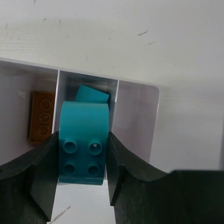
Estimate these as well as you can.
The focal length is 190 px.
The camera depth at the orange lego at (40, 117) is 0.240 metres.
Looking down the gripper's axis, the fingertips are behind the white tray at (2, 107) by 0.021 metres.
The Euclidean distance from the gripper fingertips to the teal lego at (82, 142) is 0.016 metres.
From the hand's current position, the orange lego at (40, 117) is to the left.
To center on the white tray at (2, 107), the arm must translate left.
